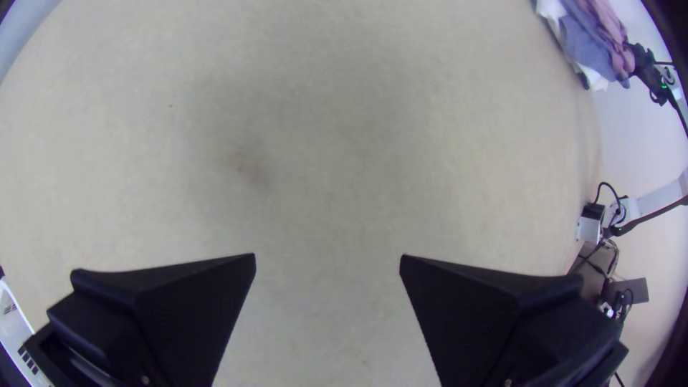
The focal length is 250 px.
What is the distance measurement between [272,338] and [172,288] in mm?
160

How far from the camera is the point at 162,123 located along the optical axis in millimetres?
140

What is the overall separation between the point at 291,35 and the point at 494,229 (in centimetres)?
26.6

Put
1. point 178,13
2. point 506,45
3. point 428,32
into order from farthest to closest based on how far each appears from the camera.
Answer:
point 506,45, point 428,32, point 178,13

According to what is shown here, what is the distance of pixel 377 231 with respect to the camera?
0.613 feet

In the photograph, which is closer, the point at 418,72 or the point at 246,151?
the point at 246,151

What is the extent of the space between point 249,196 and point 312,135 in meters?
0.060

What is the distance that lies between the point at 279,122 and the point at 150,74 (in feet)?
0.359

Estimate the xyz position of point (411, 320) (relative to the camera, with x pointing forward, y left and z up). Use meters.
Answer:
(0.210, -0.083, -0.119)

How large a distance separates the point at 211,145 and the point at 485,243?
0.268m

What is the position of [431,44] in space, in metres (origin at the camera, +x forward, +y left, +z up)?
(0.177, -0.095, 0.140)

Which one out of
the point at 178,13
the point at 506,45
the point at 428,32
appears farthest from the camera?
the point at 506,45

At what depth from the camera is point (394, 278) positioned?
197 millimetres

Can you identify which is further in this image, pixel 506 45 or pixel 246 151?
pixel 506 45

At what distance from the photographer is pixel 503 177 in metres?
0.215

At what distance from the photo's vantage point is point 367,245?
0.186 metres

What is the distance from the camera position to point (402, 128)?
0.180 metres

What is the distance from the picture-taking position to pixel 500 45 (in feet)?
0.649

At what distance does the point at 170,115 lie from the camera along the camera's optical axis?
0.462ft

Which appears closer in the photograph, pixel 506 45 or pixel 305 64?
pixel 305 64

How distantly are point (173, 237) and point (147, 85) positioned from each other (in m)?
0.115

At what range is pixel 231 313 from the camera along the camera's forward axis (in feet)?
0.272

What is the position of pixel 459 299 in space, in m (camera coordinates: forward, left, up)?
(0.060, -0.039, -0.030)
